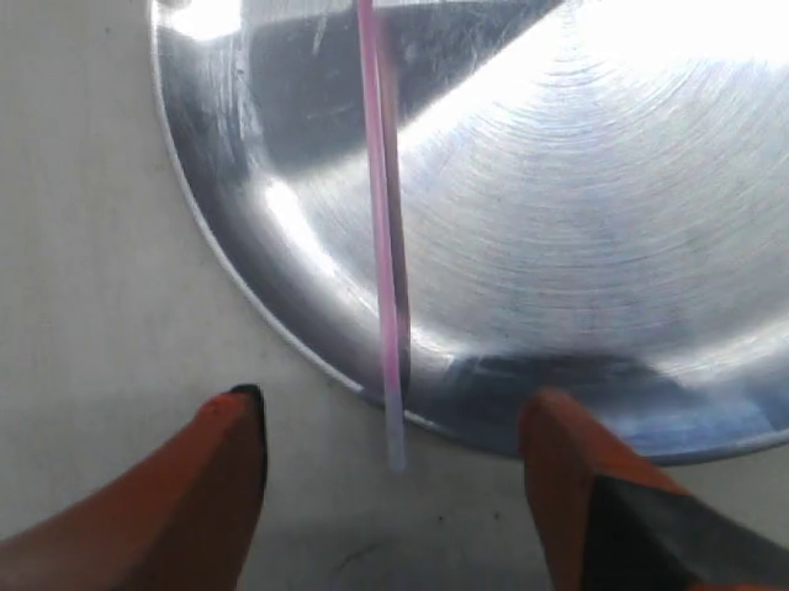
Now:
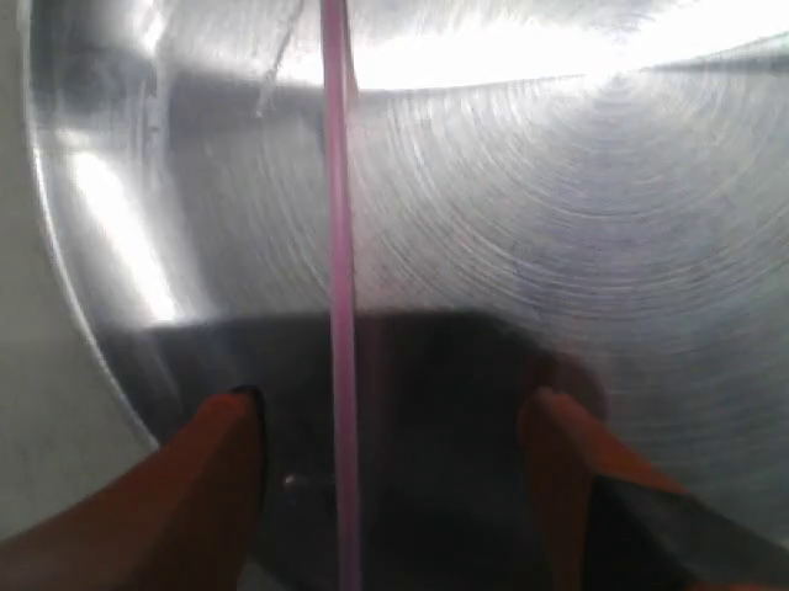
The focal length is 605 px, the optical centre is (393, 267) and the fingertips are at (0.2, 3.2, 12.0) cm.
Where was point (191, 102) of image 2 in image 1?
[266, 48]
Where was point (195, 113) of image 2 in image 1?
[269, 57]
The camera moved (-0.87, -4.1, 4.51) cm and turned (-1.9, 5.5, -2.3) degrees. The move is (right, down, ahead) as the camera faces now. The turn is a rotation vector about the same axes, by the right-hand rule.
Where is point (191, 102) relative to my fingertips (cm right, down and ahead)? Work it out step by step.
Match in image 1: (266, 48)
Lens distortion: small
Corrected for the turn = (266, 48) rotated by (1.9, -5.5, 2.3) degrees = (212, 13)
Shift in y = 13 − 102 = -89 px
Pixels from centre = 13 − 267 = -254 px
Depth = (focal length × move down − pixels from centre × move ahead) / shift = (605 × (-4.1) − (-254) × 4.51) / (-89) = (-2480.5 − (-1145.54)) / (-89) = -1334.96 / (-89) = 15.0 cm
Right of the camera = (x − centre x) × depth / focal length = (191 − 393) × 15.0 / 605 = -5.0 cm
Down from the camera = (y − centre y) × depth / focal length = (102 − 267) × 15.0 / 605 = -4.1 cm
Offset = (right, down, depth) − fingertips = (-5.0, -4.1, 15.0) − (0.2, 3.2, 12.0) = (-5.2, -7.3, 3.0) cm
Between the fingers? no
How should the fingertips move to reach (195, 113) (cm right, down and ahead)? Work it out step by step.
Match in image 1: (269, 57)
Lens distortion: small
Corrected for the turn = (269, 57) rotated by (1.9, -5.5, 2.3) degrees = (214, 23)
Shift in y = 23 − 113 = -90 px
Pixels from centre = 23 − 267 = -244 px
Depth = (focal length × move down − pixels from centre × move ahead) / shift = (605 × (-4.1) − (-244) × 4.51) / (-90) = (-2480.5 − (-1100.44)) / (-90) = -1380.06 / (-90) = 15.3 cm
Right of the camera = (x − centre x) × depth / focal length = (195 − 393) × 15.3 / 605 = -5.0 cm
Down from the camera = (y − centre y) × depth / focal length = (113 − 267) × 15.3 / 605 = -3.9 cm
Offset = (right, down, depth) − fingertips = (-5.0, -3.9, 15.3) − (0.2, 3.2, 12.0) = (-5.2, -7.1, 3.3) cm
Between the fingers? no
